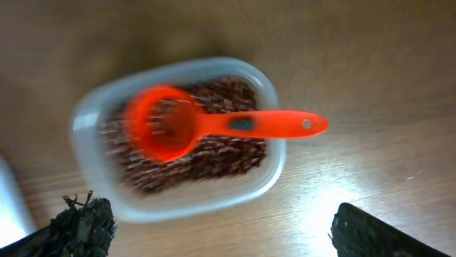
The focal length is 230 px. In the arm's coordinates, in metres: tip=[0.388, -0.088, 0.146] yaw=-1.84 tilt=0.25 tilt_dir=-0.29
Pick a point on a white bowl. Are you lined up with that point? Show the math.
White bowl: at (198, 197)
Going straight down, the gripper lands at: (225, 146)
Offset right in the image ≈ -0.023 m
Offset up in the image ≈ -0.043 m
Image right, in the arm's axes = (cos(yaw), sin(yaw)) = (cos(-1.84), sin(-1.84)) = (-0.266, -0.964)
Image up, in the arm's axes = (-sin(yaw), cos(yaw)) = (0.964, -0.266)
Move = offset right × image right + offset up × image up = -0.023 × (-0.266, -0.964) + (-0.043) × (0.964, -0.266) = (-0.035, 0.034) m
Goal = tip + move = (0.388, -0.088) + (-0.035, 0.034) = (0.353, -0.054) m
Distance to move = √((-0.035)² + 0.034²) = 0.049 m
Lined up (within 0.02 m)? 0.049 ≥ 0.02, so no
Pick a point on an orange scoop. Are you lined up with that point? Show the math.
Orange scoop: at (167, 128)
Going straight down, the gripper lands at: (225, 146)
Offset right in the image ≈ -0.048 m
Offset up in the image ≈ 0.017 m
Image right, in the arm's axes = (cos(yaw), sin(yaw)) = (cos(-1.84), sin(-1.84)) = (-0.266, -0.964)
Image up, in the arm's axes = (-sin(yaw), cos(yaw)) = (0.964, -0.266)
Move = offset right × image right + offset up × image up = -0.048 × (-0.266, -0.964) + 0.017 × (0.964, -0.266) = (0.029, 0.042) m
Goal = tip + move = (0.388, -0.088) + (0.029, 0.042) = (0.417, -0.046) m
Distance to move = √(0.029² + 0.042²) = 0.051 m
Lined up (within 0.02 m)? 0.051 ≥ 0.02, so no
